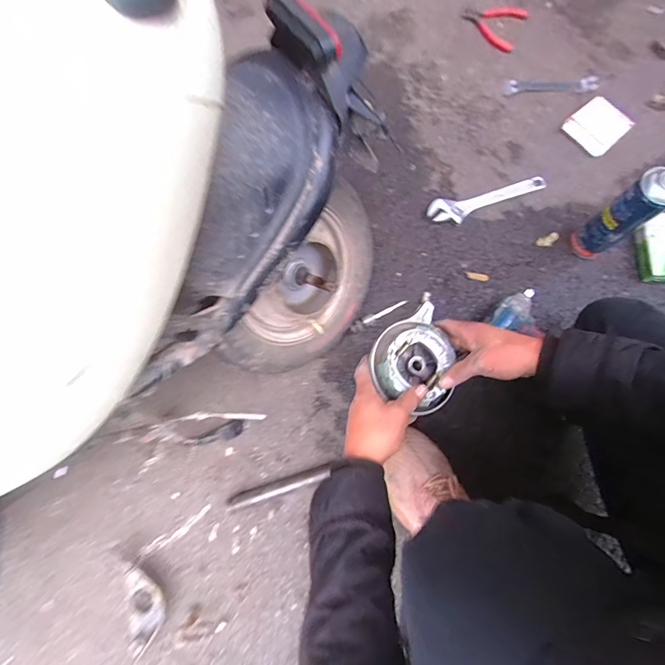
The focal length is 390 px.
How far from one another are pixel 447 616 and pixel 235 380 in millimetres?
571

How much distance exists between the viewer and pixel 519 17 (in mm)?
885

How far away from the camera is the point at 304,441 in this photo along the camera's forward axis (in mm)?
716

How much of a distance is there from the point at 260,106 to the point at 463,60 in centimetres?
76.1

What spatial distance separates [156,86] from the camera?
0.681 feet

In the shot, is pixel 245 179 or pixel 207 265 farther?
pixel 207 265

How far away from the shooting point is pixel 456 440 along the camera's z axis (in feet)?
2.42

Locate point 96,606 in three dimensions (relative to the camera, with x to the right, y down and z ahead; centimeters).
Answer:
(-40.6, 47.2, 67.1)

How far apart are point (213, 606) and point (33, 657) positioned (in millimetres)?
321

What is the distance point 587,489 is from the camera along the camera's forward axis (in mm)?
660

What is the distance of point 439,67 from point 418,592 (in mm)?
1019

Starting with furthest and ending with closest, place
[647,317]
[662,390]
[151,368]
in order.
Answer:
[647,317] > [151,368] > [662,390]

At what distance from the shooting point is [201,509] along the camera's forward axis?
0.69 meters

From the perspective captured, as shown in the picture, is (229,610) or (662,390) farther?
(229,610)

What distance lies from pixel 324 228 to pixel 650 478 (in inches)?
21.94

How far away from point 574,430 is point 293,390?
489mm

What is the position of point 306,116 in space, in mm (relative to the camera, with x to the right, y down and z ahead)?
(-25, -207, 373)

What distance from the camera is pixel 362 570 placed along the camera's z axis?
343 millimetres

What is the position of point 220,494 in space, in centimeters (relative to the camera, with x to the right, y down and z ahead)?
(-20.1, 29.0, 69.8)

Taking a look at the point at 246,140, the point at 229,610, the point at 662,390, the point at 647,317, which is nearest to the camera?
the point at 246,140

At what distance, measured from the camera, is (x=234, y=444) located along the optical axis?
2.349 feet

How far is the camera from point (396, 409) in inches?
17.92

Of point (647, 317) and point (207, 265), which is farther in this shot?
point (647, 317)
